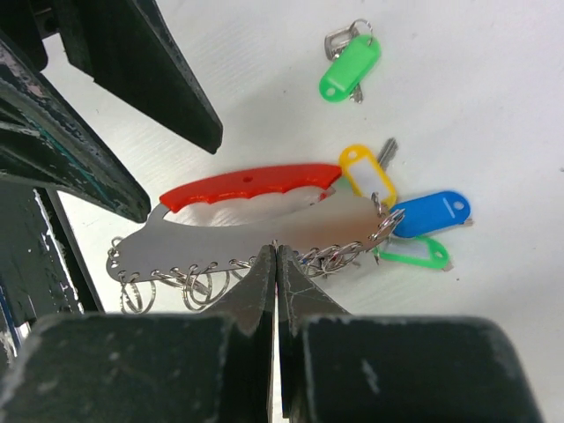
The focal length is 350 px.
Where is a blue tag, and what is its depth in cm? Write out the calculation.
Position in the image: (445, 209)
Edges: (425, 197), (434, 230)
Size in pixels = √((434 − 425)² + (230 − 197)²) = 34 px
Real size ≈ 2.0 cm
Distance from the camera = focal length × real size / size in pixels = 350 × 2.0 / 34 = 20.6 cm
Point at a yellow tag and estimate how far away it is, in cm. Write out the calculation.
Position in the image: (367, 176)
Edges: (352, 188), (381, 169)
Size in pixels = √((381 − 352)² + (188 − 169)²) = 35 px
Real size ≈ 2.1 cm
Distance from the camera = focal length × real size / size in pixels = 350 × 2.1 / 35 = 21.0 cm
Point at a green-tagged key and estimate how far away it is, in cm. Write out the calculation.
Position in the image: (361, 55)
Edges: (325, 99), (374, 37)
Size in pixels = √((374 − 325)² + (99 − 37)²) = 79 px
Real size ≈ 4.9 cm
Distance from the camera = focal length × real size / size in pixels = 350 × 4.9 / 79 = 21.7 cm
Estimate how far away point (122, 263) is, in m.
0.175
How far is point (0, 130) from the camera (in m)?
0.098
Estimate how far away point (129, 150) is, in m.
0.257
